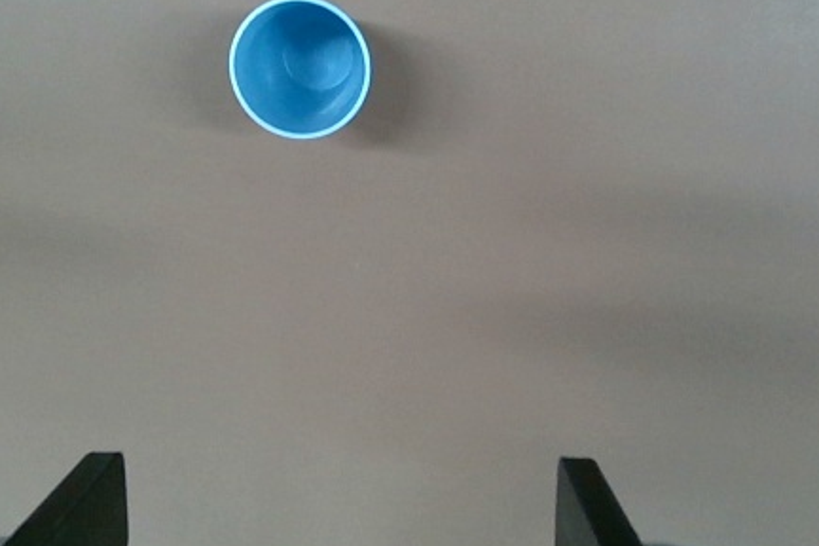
Tell me the sideways offset of the light-blue cup relative to the end effector. [m] Use signs: + is right. -> -0.050
Wrist camera view: which way, up or down, to aim the gripper at the light-blue cup? -> up
Estimate the distance between the camera and the light-blue cup. [m] -> 0.495
